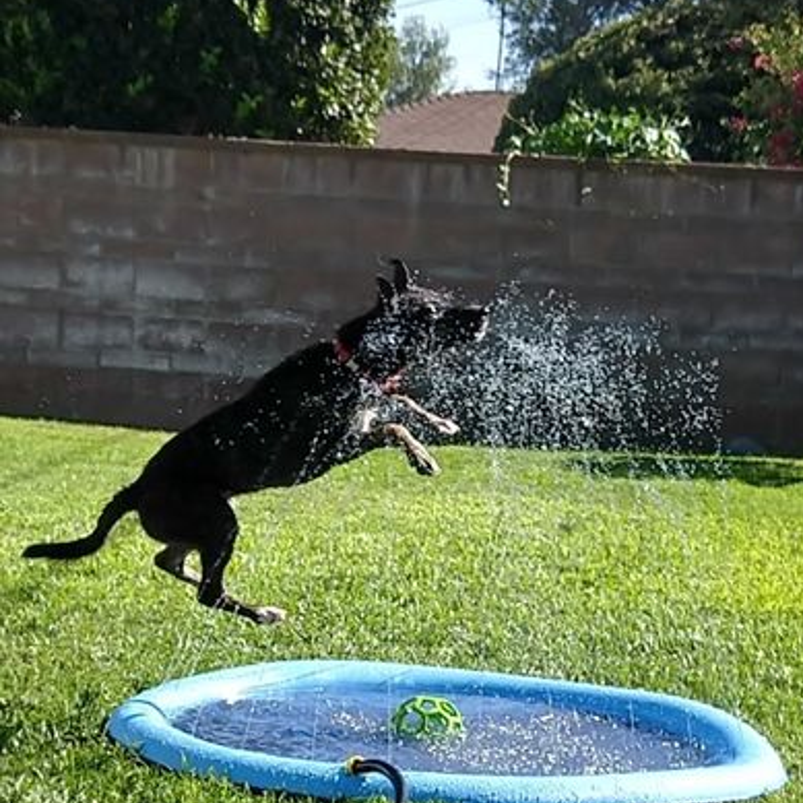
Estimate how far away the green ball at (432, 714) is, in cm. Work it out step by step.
Opposite edges: (392, 717), (463, 717)
Actual span ≈ 19.9 cm
Apparent span = 463 - 392 = 71 px
Focal length ≈ 1720 px
Depth = focal length * actual span / apparent span = 1720 * 19.9 / 71 = 482.1 cm
